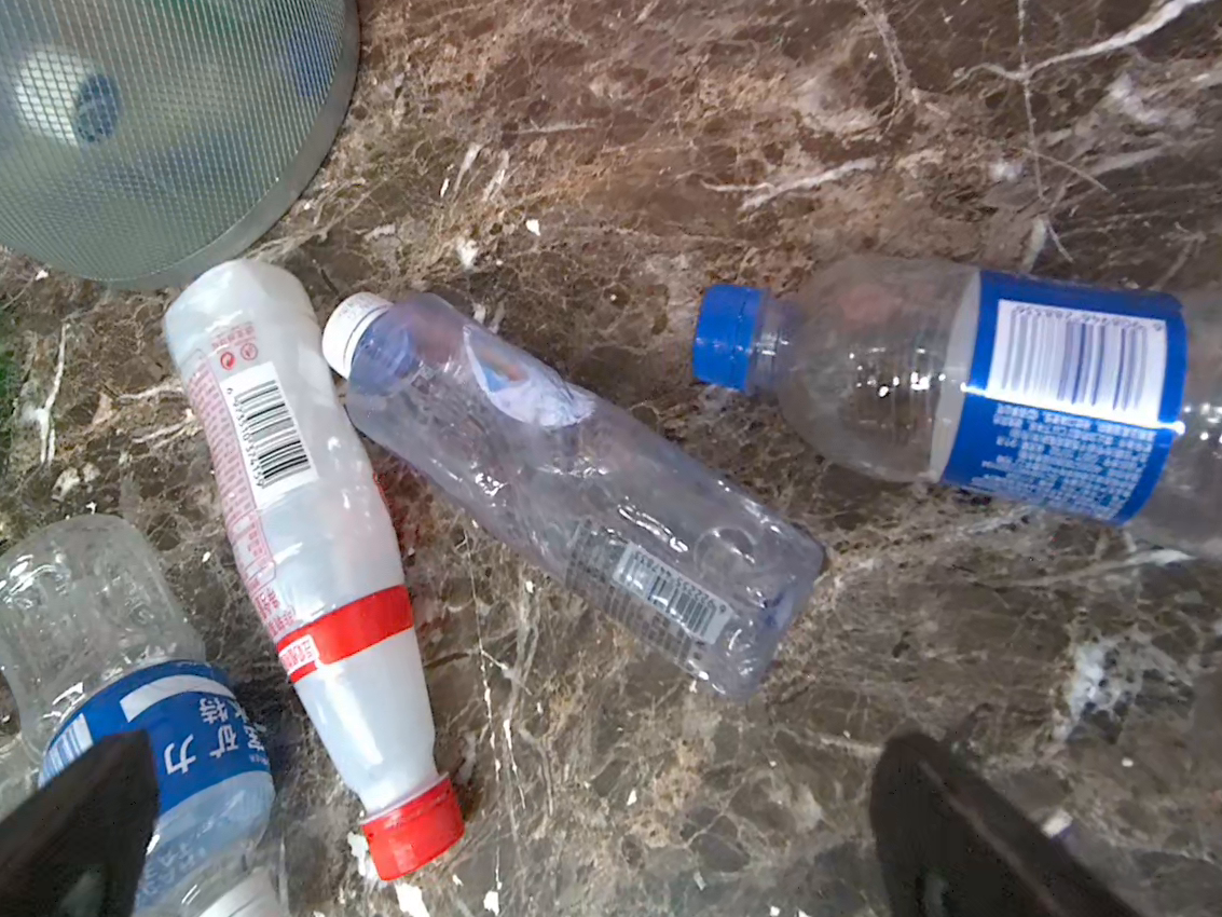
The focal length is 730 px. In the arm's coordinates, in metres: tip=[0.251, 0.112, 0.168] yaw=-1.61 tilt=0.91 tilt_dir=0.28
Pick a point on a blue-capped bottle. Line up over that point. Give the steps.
Blue-capped bottle: pixel (1211, 420)
Spot straight below the gripper: (686, 713)
Error right in the image ≈ 0.129 m
Error up in the image ≈ 0.059 m
Image right, in the arm's axes = (cos(yaw), sin(yaw)) = (cos(-1.61), sin(-1.61)) = (-0.039, -0.999)
Image up, in the arm's axes = (-sin(yaw), cos(yaw)) = (0.999, -0.039)
Move = error right · image right + error up · image up = 0.129 · (-0.039, -0.999) + 0.059 · (0.999, -0.039) = (0.054, -0.131) m
Goal = tip + move = (0.251, 0.112) + (0.054, -0.131) = (0.305, -0.019) m
Length of the move = √(0.054² + (-0.131)²) = 0.142 m
Already lined up (within 0.02 m)? 0.142 ≥ 0.02, so no
